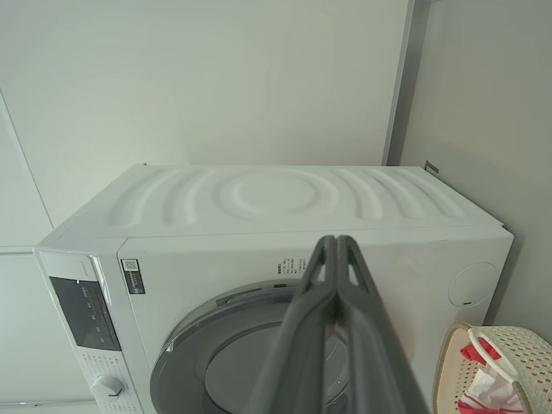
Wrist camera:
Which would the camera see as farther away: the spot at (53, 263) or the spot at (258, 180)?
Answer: The spot at (258, 180)
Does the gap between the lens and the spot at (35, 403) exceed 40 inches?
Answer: Yes
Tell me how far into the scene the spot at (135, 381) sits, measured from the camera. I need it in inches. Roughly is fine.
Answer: 23 inches
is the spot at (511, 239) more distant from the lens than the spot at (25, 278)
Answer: No
